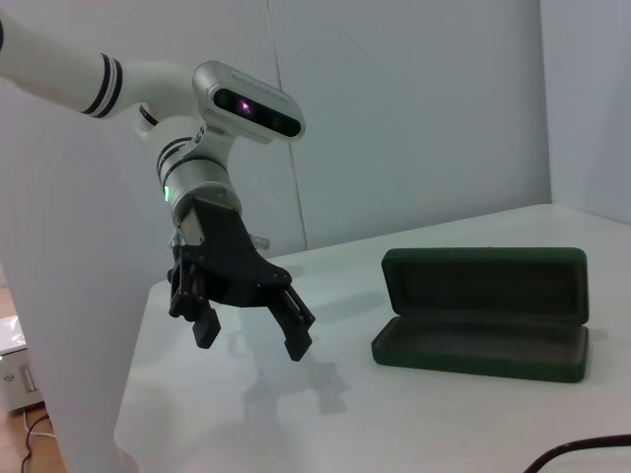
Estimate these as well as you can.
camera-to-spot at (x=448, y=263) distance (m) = 0.512
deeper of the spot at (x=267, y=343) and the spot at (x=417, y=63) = spot at (x=417, y=63)
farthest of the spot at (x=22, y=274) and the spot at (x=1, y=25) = spot at (x=22, y=274)
